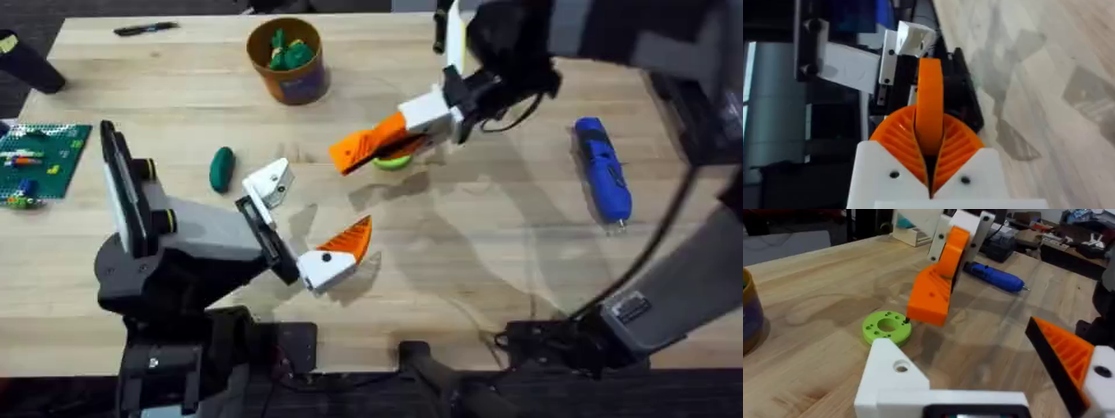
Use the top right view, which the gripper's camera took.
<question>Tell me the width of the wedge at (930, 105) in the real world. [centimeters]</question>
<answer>2.0 centimeters.</answer>
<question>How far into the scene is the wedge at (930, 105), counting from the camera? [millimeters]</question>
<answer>177 millimeters.</answer>
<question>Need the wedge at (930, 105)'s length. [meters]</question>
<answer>0.074 meters.</answer>
